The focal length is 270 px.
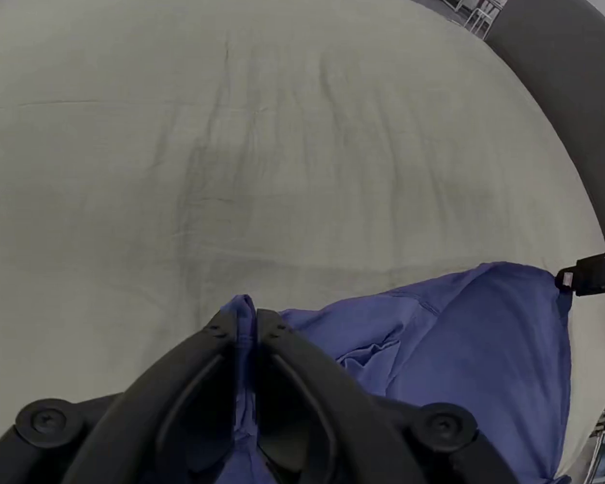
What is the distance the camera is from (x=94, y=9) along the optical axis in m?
0.258

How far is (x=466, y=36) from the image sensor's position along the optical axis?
74.7 centimetres

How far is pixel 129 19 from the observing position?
0.875 ft

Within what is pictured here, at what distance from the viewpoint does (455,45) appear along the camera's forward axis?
2.048 ft

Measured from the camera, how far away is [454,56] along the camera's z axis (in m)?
0.553

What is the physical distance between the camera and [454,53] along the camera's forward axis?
0.571 metres
